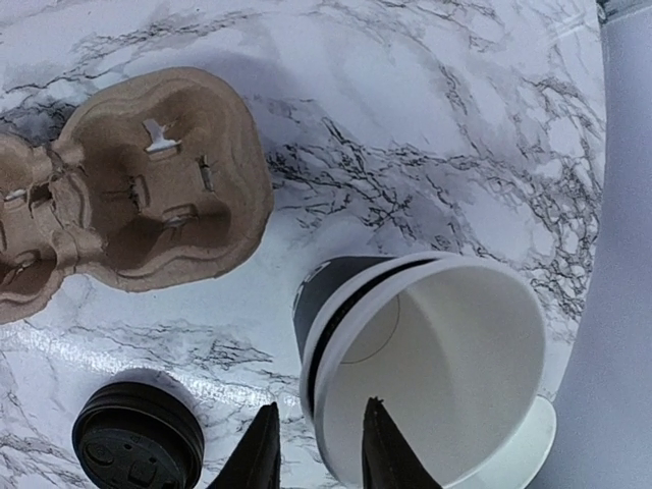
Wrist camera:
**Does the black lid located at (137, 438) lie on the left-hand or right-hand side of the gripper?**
left

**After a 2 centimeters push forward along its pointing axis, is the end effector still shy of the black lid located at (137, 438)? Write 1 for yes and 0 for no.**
1

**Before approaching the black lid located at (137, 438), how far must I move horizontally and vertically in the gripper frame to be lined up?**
left by 10.4 centimeters; down by 8.4 centimeters

